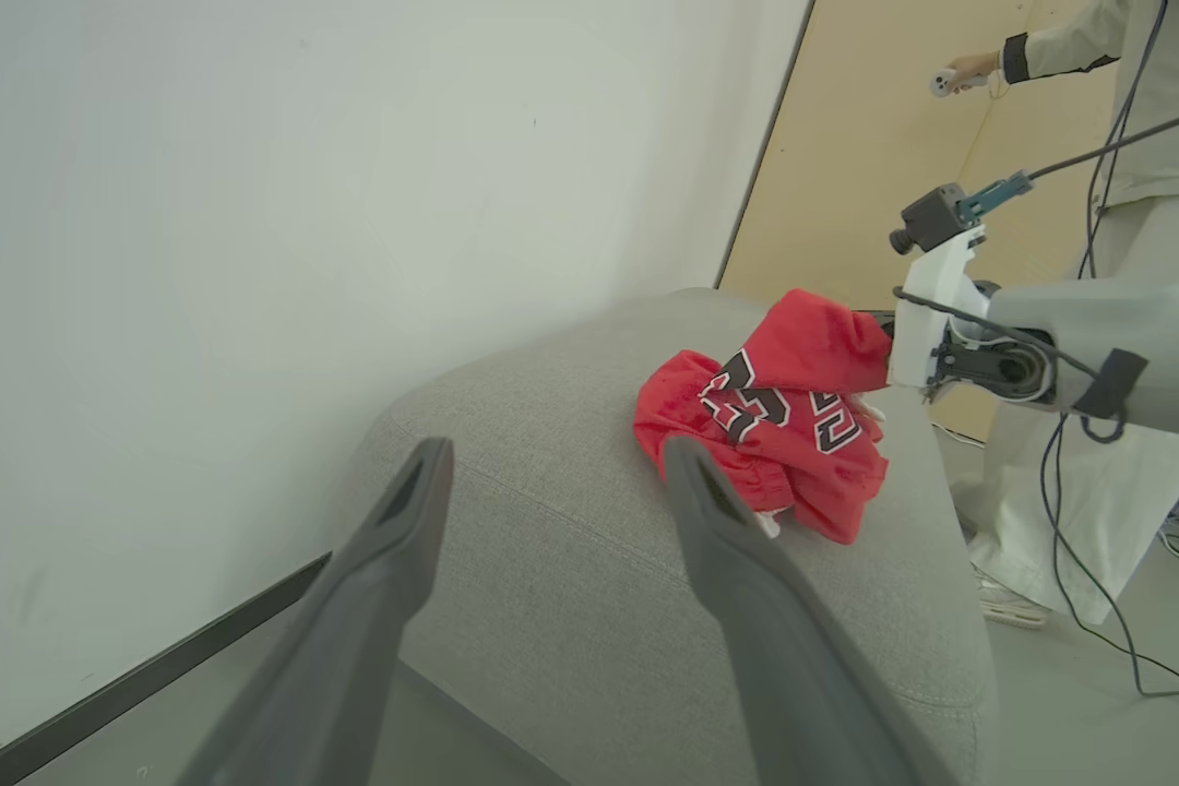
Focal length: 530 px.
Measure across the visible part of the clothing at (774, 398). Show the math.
Actual size ≈ 16.7 cm
Edge pixels: (671, 359), (879, 439)
Size in pixels = √((879 - 671)² + (439 - 359)²) = 223 px
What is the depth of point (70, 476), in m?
0.377
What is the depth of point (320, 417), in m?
0.567
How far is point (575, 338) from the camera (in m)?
0.668
